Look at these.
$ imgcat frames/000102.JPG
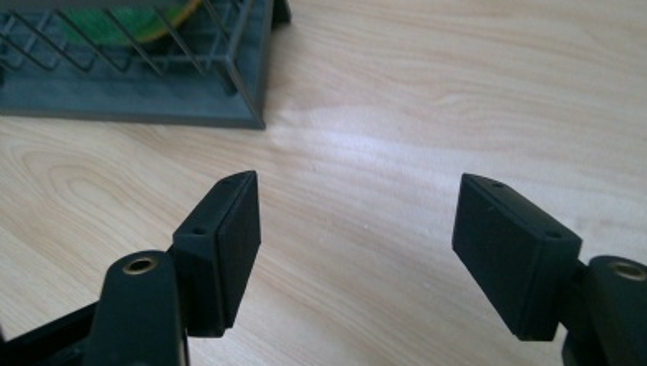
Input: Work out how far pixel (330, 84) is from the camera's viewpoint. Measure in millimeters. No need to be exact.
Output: 234 mm
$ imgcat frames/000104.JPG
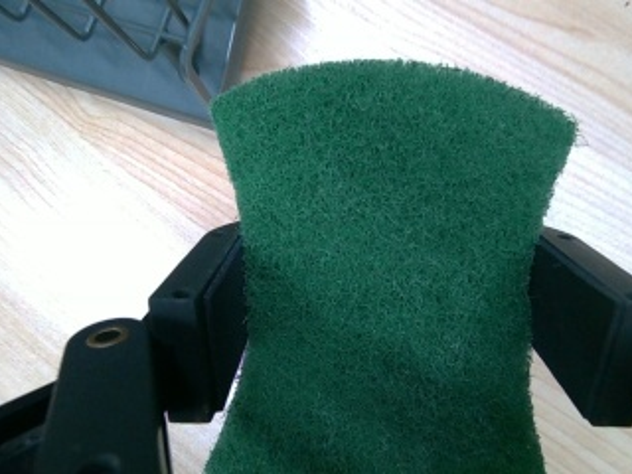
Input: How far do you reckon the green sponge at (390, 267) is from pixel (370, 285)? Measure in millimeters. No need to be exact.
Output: 5 mm
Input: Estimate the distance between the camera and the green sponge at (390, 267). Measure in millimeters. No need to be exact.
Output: 79 mm
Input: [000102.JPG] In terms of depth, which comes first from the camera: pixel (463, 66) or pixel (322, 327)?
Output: Pixel (322, 327)
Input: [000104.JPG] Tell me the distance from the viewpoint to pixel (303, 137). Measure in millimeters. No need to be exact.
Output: 80 mm
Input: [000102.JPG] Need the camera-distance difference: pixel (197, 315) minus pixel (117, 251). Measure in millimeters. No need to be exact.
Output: -146 mm
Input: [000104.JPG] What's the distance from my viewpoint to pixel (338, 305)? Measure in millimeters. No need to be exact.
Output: 81 mm
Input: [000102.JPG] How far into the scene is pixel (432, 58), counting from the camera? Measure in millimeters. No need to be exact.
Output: 228 mm
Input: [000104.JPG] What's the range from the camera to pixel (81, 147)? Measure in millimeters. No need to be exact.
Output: 213 mm
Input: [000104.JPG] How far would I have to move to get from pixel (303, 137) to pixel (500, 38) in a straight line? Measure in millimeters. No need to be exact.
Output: 166 mm
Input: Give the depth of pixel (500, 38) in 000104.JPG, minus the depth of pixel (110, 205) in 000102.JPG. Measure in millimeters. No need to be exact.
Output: -32 mm
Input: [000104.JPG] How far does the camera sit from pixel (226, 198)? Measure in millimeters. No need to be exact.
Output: 203 mm
